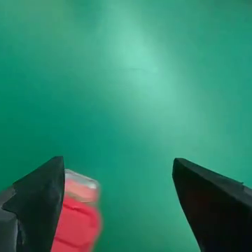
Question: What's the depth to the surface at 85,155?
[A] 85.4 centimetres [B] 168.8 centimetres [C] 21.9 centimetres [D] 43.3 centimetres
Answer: C

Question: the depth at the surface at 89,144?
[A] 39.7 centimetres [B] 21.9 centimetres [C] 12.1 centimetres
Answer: B

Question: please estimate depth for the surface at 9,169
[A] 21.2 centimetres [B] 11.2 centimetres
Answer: A

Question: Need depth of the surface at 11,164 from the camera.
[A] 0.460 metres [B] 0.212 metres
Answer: B

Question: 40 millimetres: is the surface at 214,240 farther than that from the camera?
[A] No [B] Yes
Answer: B

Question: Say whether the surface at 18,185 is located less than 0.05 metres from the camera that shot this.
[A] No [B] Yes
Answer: A

